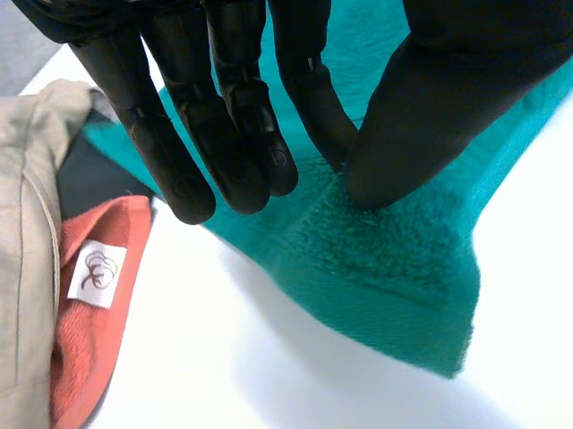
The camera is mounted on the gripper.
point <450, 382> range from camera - 179 mm.
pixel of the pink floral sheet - No pink floral sheet visible.
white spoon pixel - Not visible.
